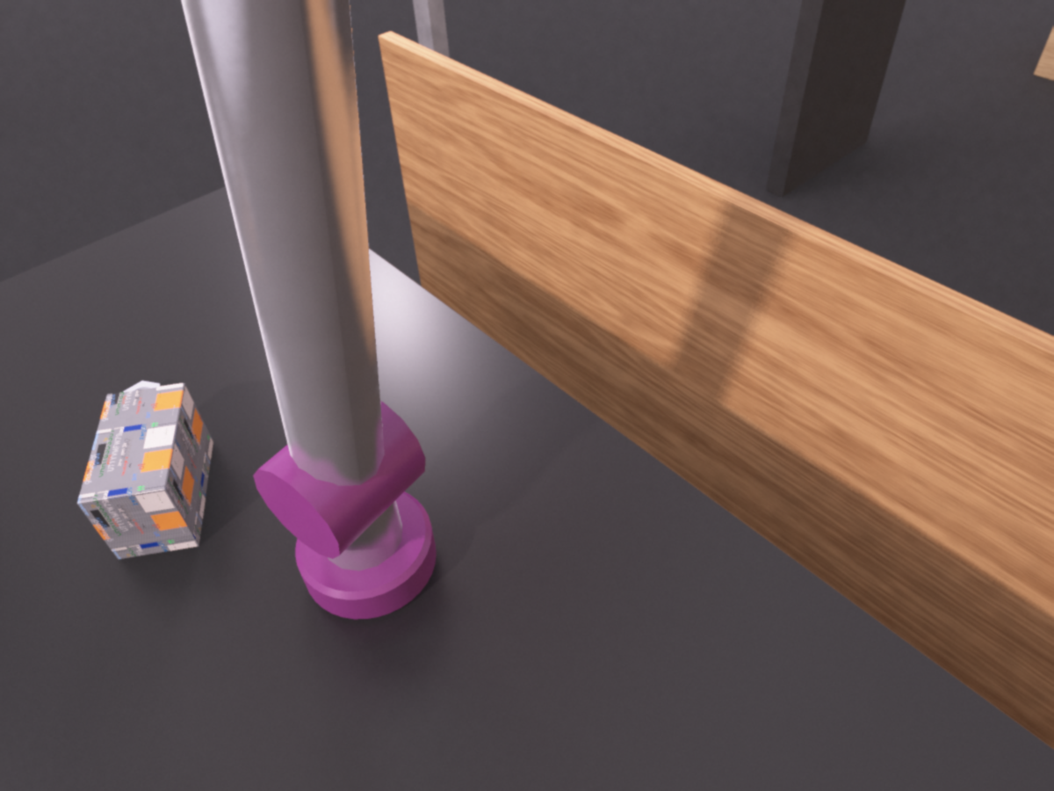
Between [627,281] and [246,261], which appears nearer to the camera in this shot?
[246,261]

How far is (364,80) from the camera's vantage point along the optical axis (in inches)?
115.65

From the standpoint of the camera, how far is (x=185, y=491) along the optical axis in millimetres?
625

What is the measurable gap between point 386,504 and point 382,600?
83mm

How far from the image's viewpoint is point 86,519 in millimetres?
659

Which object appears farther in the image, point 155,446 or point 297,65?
point 155,446

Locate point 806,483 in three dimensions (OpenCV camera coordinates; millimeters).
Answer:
(306, 97, 879)

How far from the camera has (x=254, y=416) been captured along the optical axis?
0.734 metres

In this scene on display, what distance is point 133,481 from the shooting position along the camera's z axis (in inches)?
23.21

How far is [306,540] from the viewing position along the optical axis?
540mm

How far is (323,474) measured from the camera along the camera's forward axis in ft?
1.606

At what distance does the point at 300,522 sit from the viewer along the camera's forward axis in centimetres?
52.2

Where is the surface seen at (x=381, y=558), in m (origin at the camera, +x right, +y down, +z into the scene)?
(-0.104, 0.116, 0.574)

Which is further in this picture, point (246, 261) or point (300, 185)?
point (246, 261)

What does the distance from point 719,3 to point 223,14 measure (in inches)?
137.35

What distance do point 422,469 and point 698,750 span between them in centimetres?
25.5

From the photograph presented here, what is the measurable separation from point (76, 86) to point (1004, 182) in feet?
10.430
